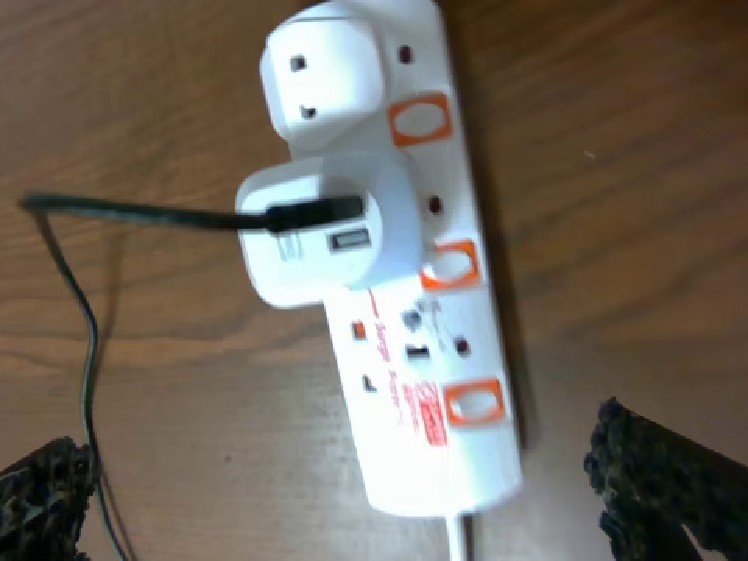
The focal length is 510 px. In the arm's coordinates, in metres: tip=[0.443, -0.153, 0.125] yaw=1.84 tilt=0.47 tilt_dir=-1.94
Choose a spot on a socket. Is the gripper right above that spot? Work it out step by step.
Socket: pixel (432, 393)
Spot straight below the gripper: (426, 329)
Gap right in the picture ~ 0.004 m
Gap up in the picture ~ -0.025 m
Picture right, in the arm's axes = (cos(yaw), sin(yaw)) = (cos(1.84), sin(1.84)) = (-0.266, 0.964)
Picture up, in the arm's axes = (-sin(yaw), cos(yaw)) = (-0.964, -0.266)
Move = gap right * picture right + gap up * picture up = 0.004 * (-0.266, 0.964) + (-0.025) * (-0.964, -0.266) = (0.023, 0.011) m
Target = tip + move = (0.443, -0.153) + (0.023, 0.011) = (0.466, -0.142) m
Length of the move = sqrt(0.023**2 + 0.011**2) = 0.025 m
Lined up (within 0.02 m)? 0.025 >= 0.02, so no
